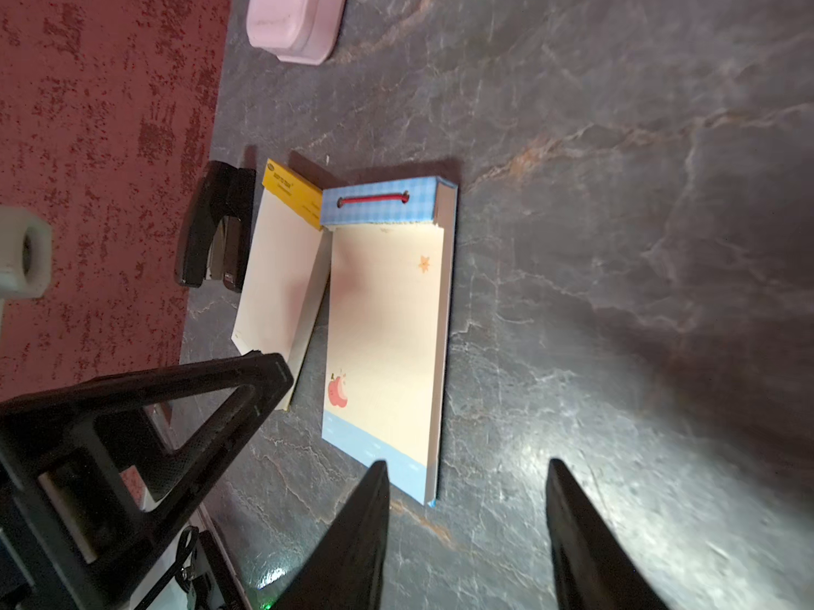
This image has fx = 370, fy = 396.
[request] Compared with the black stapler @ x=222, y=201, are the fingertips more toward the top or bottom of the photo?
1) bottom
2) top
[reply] 1) bottom
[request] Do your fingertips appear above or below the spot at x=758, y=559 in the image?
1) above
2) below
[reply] 1) above
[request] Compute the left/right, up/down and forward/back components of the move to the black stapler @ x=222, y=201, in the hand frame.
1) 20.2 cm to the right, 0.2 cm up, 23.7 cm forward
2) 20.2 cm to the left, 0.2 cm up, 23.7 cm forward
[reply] 2) 20.2 cm to the left, 0.2 cm up, 23.7 cm forward
